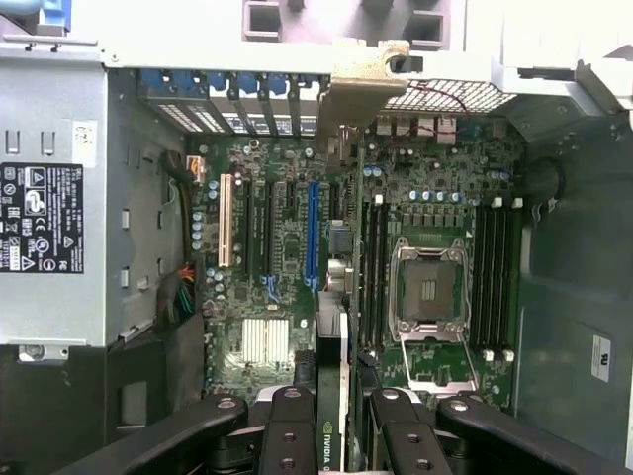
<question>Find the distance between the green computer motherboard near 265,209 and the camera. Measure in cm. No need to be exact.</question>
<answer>37 centimetres</answer>
